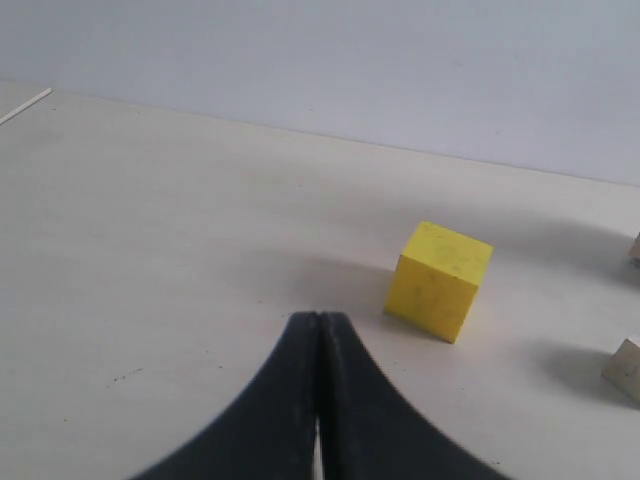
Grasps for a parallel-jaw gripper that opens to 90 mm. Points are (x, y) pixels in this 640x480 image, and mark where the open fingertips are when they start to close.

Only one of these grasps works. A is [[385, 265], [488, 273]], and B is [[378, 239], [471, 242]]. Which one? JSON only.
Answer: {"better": "A", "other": "slips"}

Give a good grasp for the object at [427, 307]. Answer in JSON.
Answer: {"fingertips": [[390, 260], [488, 301]]}

